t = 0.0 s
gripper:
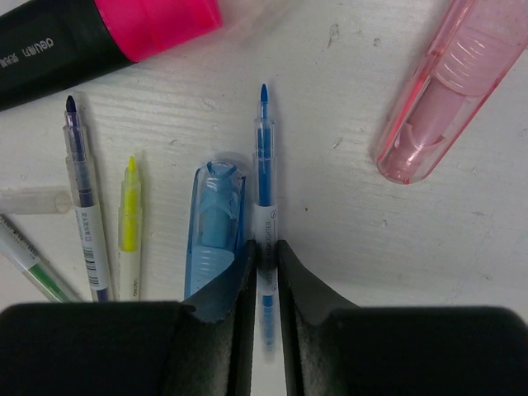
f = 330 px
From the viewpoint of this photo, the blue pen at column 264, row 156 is thirteen centimetres away.
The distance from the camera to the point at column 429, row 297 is sixteen centimetres.
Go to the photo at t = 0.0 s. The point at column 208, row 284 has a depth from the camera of ten centimetres.
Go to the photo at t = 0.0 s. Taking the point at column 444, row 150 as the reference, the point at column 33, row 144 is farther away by two centimetres.
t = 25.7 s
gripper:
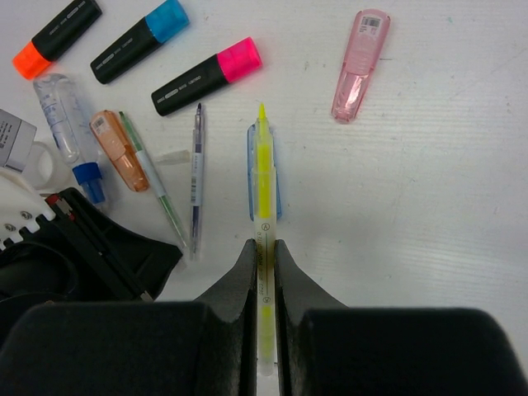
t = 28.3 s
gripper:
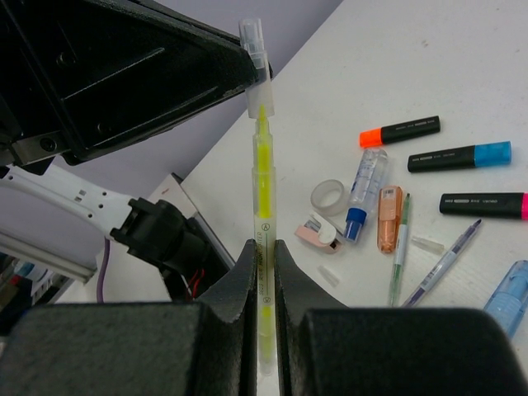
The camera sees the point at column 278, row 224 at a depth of forty-nine centimetres.
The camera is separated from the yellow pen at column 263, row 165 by thirteen centimetres.
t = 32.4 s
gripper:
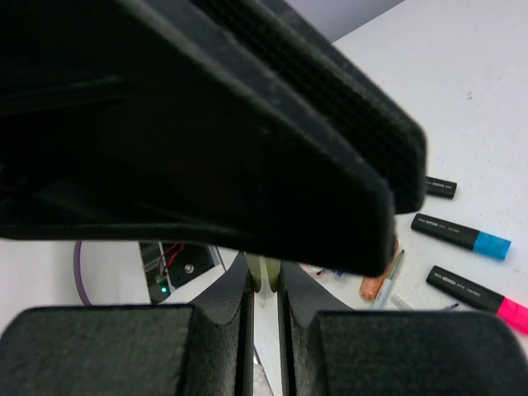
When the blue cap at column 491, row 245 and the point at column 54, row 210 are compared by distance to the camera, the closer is the point at column 54, row 210.
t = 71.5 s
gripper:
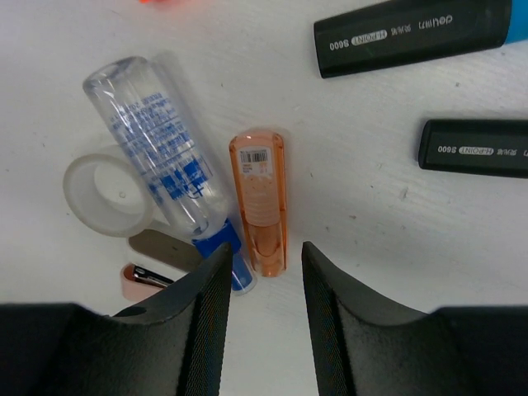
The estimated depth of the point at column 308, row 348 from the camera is twenty-two centimetres.
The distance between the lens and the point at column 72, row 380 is four centimetres.
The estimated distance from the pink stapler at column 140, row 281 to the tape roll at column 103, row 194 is six centimetres.
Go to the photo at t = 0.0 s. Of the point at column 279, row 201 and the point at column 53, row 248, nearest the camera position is the point at column 279, row 201.
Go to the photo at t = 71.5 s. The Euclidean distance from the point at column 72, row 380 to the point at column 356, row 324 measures five centimetres.
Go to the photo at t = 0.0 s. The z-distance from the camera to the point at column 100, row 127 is thirteen centimetres.
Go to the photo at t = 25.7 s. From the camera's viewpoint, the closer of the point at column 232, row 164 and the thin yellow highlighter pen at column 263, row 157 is the thin yellow highlighter pen at column 263, row 157.
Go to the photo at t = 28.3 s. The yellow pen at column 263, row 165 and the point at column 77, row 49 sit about nine centimetres from each other.
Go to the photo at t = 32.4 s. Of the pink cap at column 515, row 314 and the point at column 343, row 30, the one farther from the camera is the point at column 343, row 30.
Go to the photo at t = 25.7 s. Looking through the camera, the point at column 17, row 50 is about thirty-four centimetres away.
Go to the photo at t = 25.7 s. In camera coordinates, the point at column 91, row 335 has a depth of three centimetres.
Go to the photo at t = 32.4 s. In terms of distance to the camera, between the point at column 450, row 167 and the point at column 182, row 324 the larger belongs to the point at column 450, row 167.
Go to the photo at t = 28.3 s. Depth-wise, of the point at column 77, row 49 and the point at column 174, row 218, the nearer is the point at column 77, row 49.
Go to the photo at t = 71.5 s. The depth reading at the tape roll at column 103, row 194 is nineteen centimetres.
